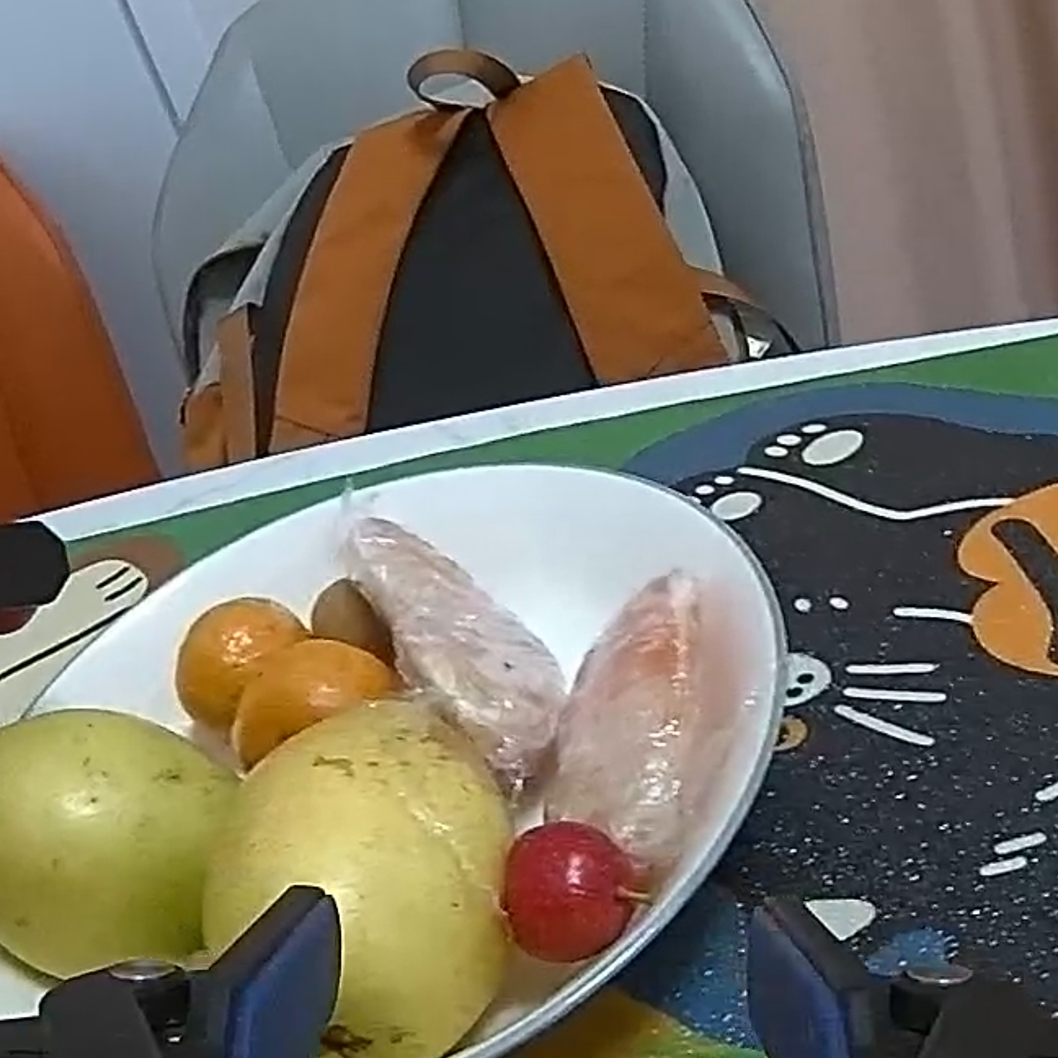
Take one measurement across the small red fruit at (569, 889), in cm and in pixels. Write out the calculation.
True size ≈ 2.4 cm
Edges: (505, 911), (632, 869)
Apparent size = sqrt((632 - 505)^2 + (911 - 869)^2) = 134 px
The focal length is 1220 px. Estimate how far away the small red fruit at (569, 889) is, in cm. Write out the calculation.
Depth = focal length * true size / apparent size = 1220 * 2.4 / 134 = 21.9 cm
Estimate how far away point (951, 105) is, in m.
1.321
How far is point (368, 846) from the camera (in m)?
0.206
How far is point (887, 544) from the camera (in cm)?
32.7
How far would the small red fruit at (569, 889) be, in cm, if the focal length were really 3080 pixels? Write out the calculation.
Depth = focal length * true size / apparent size = 3080 * 2.4 / 134 = 55.2 cm
